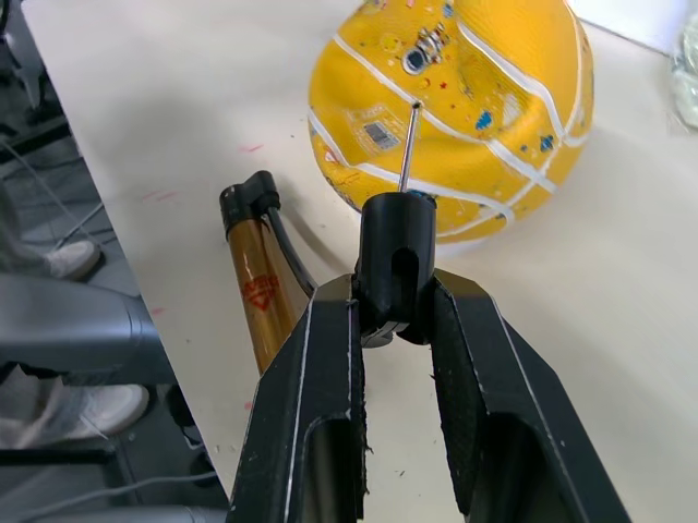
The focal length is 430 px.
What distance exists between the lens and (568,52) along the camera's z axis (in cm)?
20.0

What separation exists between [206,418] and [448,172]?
7.54 inches

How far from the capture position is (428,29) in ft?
0.871

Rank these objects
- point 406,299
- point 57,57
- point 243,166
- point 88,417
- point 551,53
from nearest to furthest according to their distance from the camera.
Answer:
point 406,299
point 551,53
point 243,166
point 57,57
point 88,417

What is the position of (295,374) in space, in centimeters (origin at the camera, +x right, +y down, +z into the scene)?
(-0.8, 1.8, 6.6)

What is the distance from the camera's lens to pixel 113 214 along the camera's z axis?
1.147 feet

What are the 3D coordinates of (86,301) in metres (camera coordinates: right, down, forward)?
(-0.275, 0.047, 0.448)

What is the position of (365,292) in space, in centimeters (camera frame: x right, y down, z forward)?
(0.4, 0.8, 9.2)

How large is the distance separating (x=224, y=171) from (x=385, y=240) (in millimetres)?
307

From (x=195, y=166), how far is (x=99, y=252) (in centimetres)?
105.7

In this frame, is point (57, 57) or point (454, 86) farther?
point (57, 57)

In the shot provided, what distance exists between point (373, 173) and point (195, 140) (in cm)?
23.5

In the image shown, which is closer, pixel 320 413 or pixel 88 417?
pixel 320 413

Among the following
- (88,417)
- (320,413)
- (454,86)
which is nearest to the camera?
(320,413)

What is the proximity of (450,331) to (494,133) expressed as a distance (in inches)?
6.54

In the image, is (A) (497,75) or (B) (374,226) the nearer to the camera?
(B) (374,226)

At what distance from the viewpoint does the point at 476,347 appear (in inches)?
2.66

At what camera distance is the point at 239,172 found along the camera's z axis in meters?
0.365

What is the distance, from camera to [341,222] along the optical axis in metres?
0.325

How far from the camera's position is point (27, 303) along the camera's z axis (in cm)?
40.5

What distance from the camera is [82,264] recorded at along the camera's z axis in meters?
1.214

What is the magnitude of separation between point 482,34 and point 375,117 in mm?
85

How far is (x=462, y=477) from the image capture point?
0.225ft
